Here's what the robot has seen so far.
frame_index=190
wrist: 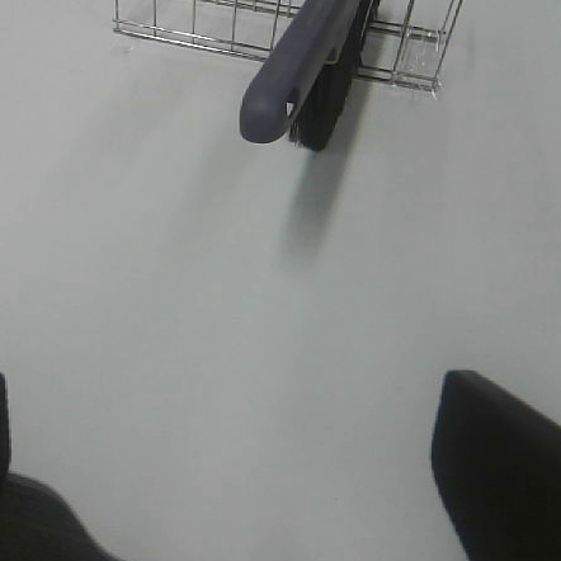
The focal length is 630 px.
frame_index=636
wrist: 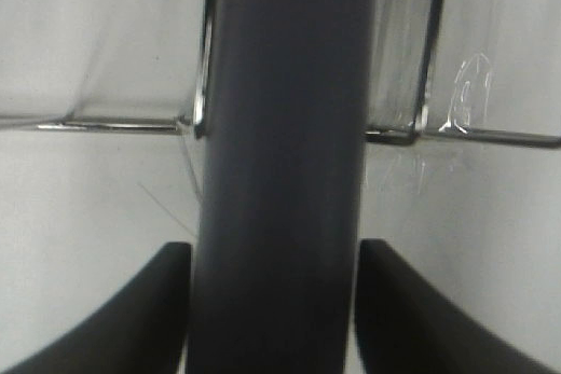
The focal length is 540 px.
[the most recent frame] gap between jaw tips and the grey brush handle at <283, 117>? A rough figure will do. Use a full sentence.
Measured at the fingertips, my distance to the grey brush handle at <283, 117> is 5 cm.

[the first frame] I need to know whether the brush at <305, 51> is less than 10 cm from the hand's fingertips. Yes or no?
no

